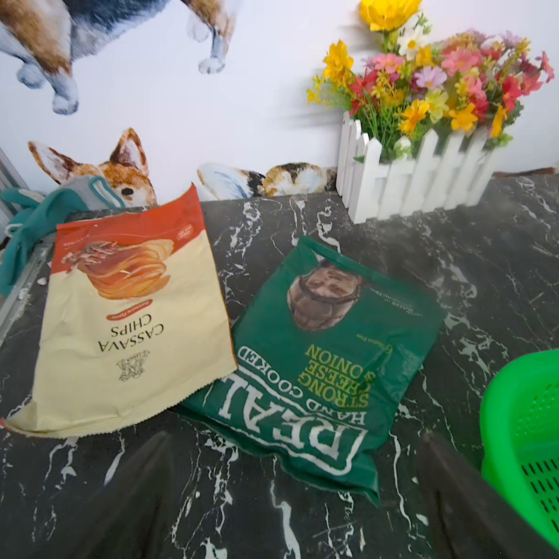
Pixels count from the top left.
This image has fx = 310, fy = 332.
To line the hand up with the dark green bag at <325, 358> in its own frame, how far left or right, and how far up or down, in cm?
right: 2.5, down: 11.0

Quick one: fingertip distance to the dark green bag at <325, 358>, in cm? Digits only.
20.0

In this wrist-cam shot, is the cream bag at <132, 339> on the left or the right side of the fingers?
left

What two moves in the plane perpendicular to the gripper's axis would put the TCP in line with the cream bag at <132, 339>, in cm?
left: 17.4, down: 11.6

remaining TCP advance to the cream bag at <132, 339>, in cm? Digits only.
19.9

